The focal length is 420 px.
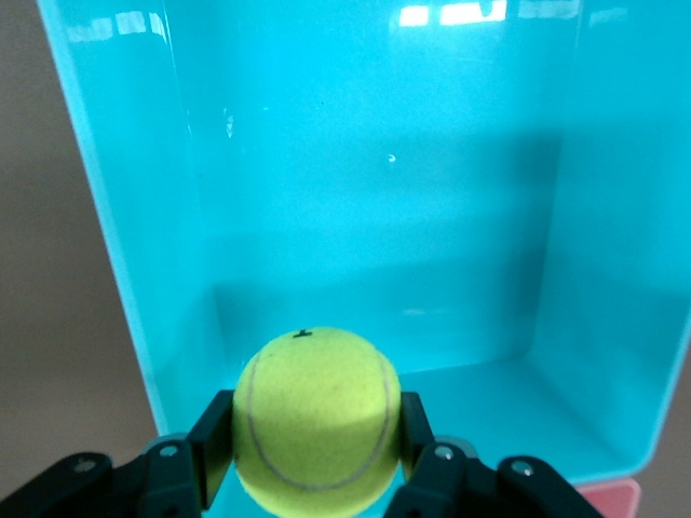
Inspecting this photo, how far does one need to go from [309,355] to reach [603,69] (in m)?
0.207

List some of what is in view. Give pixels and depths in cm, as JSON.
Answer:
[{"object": "tennis ball", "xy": [316, 421], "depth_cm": 12.6}]

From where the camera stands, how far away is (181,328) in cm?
19.7

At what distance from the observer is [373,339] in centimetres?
28.5

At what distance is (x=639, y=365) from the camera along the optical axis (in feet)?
0.687

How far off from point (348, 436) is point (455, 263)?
0.559 ft

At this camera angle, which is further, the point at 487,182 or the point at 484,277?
the point at 484,277

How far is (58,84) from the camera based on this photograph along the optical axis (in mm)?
202

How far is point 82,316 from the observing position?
24.6 cm

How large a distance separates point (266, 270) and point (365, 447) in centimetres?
14.8

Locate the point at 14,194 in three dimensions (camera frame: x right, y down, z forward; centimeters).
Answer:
(-17.4, -3.4, 21.6)

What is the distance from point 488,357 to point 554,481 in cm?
21.1

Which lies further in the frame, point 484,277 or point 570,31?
point 484,277

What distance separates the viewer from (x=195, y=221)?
22.8cm

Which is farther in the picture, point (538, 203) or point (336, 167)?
point (538, 203)

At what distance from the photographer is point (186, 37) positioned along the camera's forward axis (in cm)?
20.3

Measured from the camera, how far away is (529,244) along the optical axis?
0.898ft

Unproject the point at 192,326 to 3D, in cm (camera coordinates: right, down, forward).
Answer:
(-7.9, 3.4, 21.3)
